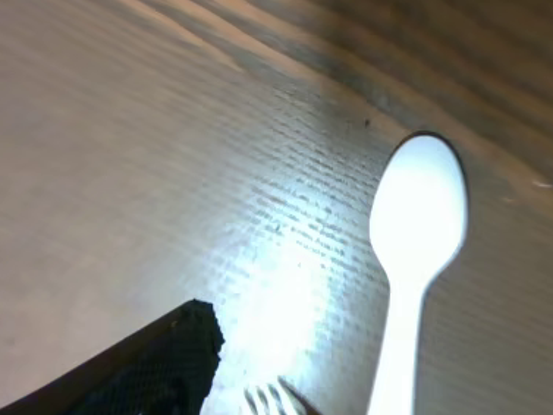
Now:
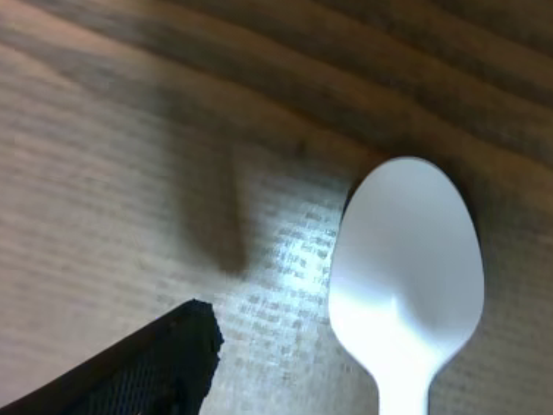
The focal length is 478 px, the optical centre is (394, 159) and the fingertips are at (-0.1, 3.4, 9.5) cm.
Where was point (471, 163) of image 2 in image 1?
[465, 144]
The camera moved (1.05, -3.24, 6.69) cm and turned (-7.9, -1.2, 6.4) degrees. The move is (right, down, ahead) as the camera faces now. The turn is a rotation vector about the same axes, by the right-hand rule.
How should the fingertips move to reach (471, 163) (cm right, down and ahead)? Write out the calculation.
In image 1: (465, 144)
Lens distortion: small
With the camera's turn undone = (465, 144) rotated by (7.9, 1.2, -6.4) degrees = (471, 69)
Disparity in y = 69 - 163 = -94 px
Pixels from centre = 69 - 159 = -90 px
Depth = (focal length × move down - pixels from centre × move ahead) / disparity = (478 × (-3.24) - (-90) × 6.69) / (-94) = (-1548.72 - (-602.1)) / (-94) = -946.62 / (-94) = 10.1 cm
Right of the camera = (x - centre x) × depth / focal length = (471 - 394) × 10.1 / 478 = 1.6 cm
Down from the camera = (y - centre y) × depth / focal length = (163 - 159) × 10.1 / 478 = 0.1 cm
From the fingertips = (right, down, depth) - fingertips = (1.6, 0.1, 10.1) - (-0.1, 3.4, 9.5) = (1.7, -3.3, 0.6) cm
Between the fingers? no
